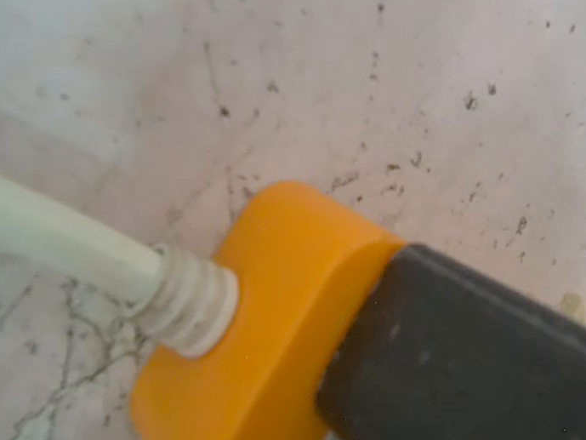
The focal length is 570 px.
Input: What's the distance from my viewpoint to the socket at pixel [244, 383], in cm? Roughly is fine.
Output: 8
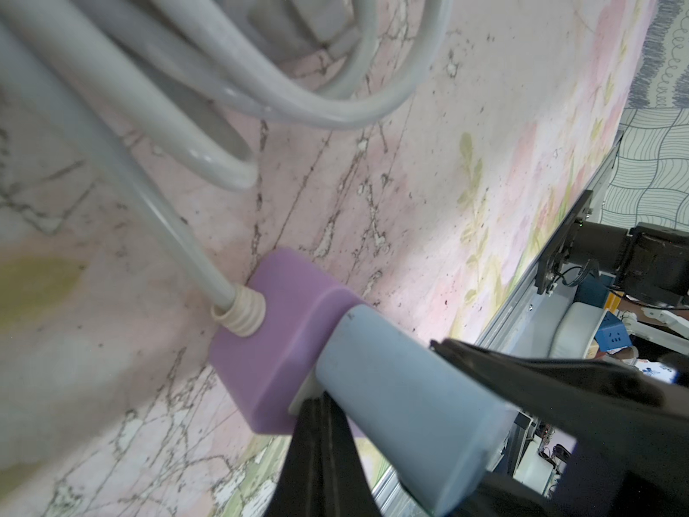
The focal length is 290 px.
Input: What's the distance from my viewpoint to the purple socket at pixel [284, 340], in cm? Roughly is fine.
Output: 9
